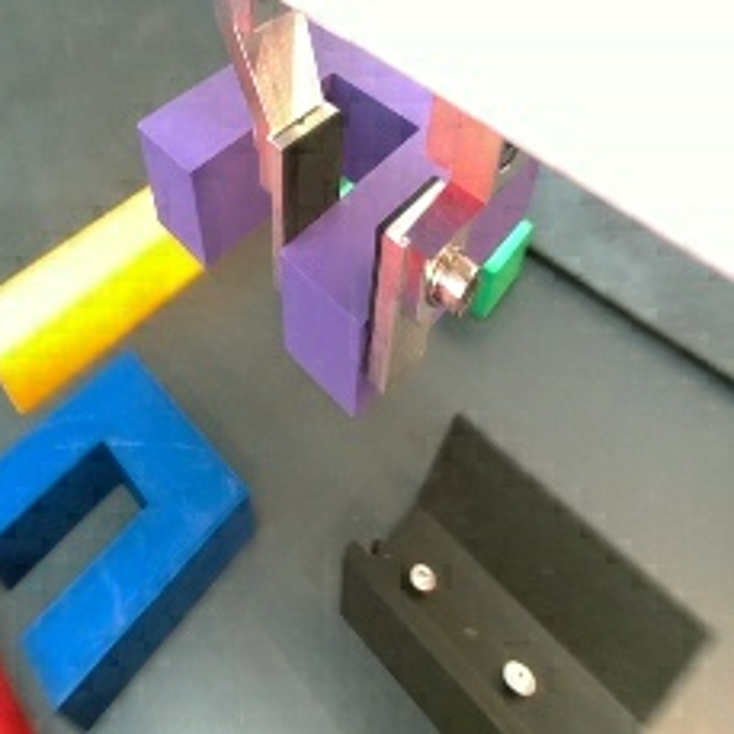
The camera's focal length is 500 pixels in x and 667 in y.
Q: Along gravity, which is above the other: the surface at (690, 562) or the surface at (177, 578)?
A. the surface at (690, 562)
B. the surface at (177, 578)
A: B
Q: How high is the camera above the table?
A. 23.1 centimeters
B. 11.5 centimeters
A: A
